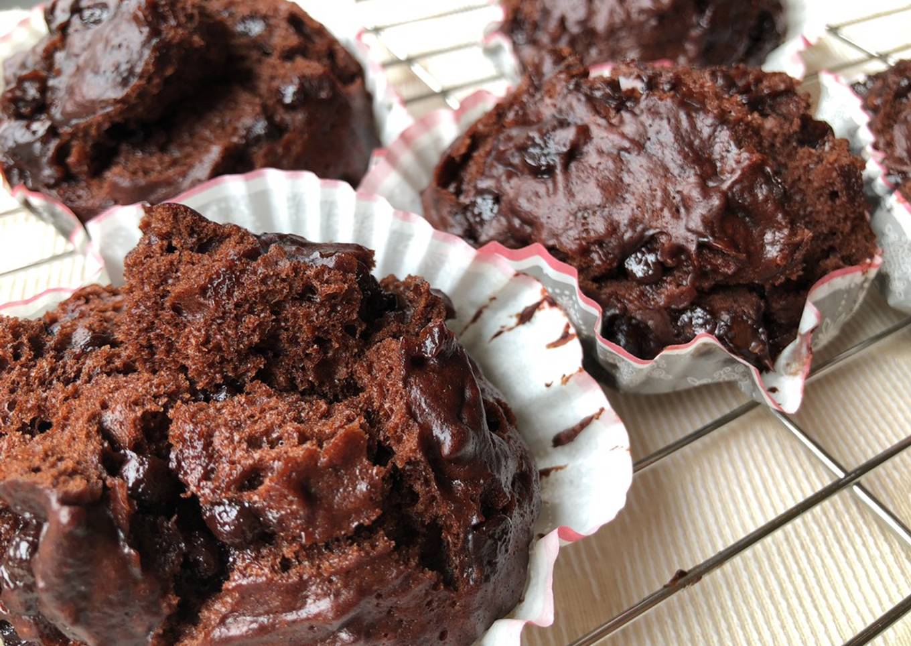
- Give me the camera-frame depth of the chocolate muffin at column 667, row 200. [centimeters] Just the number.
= 18.1
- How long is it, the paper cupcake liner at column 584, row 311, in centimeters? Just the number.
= 7.7
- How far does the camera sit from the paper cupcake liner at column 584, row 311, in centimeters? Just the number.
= 18.6
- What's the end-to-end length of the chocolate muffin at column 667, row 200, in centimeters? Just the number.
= 6.9
